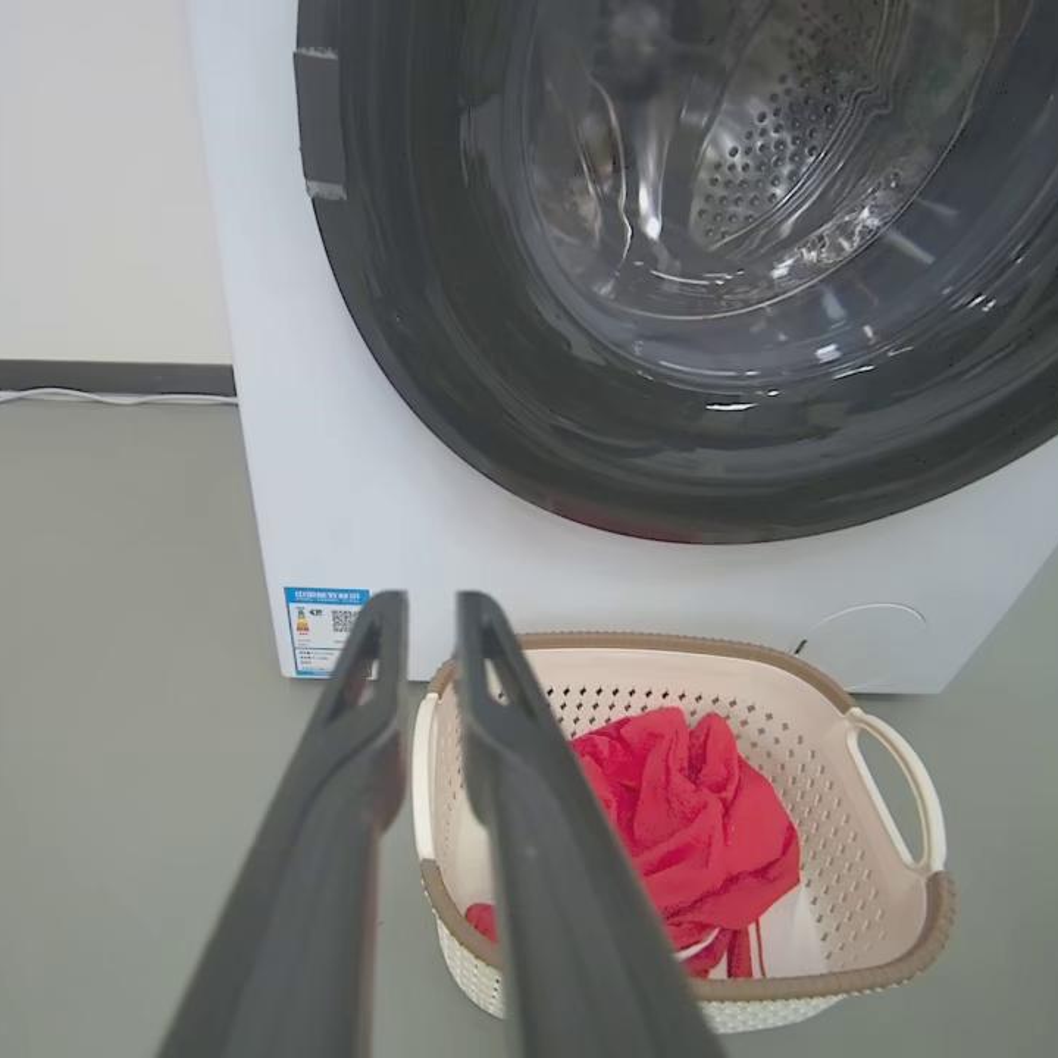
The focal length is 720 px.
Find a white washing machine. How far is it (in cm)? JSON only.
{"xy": [720, 284], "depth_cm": 44.9}
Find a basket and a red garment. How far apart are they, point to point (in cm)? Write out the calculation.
Basket: at (864, 923), depth ≈ 42.8 cm
Red garment: at (688, 803), depth ≈ 48.8 cm
Offset in the image plane ≈ 10.5 cm
Depth offset = 48.8 - 42.8 = 6.0 cm
Distance = √(offset in the image plane² + depth offset²) = √(10.5² + 6.0²) = 12.1 cm
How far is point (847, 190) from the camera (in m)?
0.42
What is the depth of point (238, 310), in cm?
44.4
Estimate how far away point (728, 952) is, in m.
0.47
